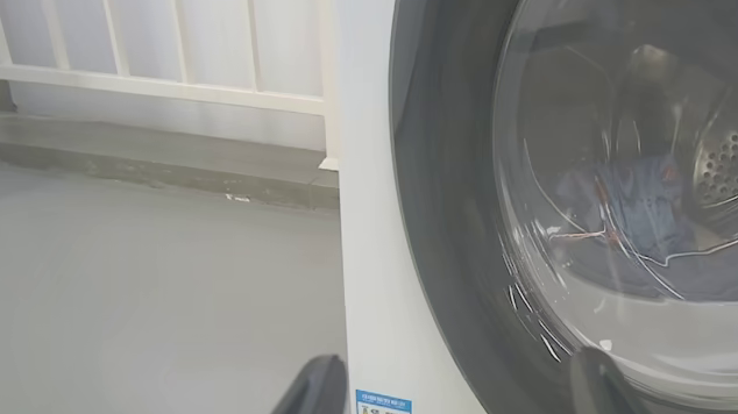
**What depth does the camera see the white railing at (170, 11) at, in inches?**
53.6

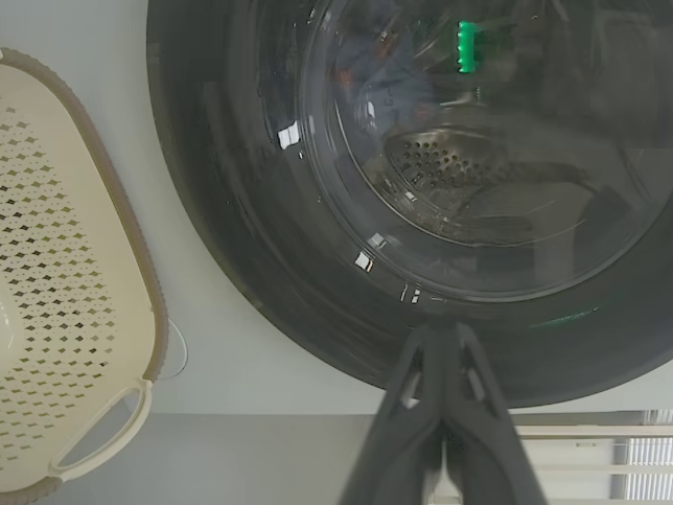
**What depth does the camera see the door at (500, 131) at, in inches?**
14.2

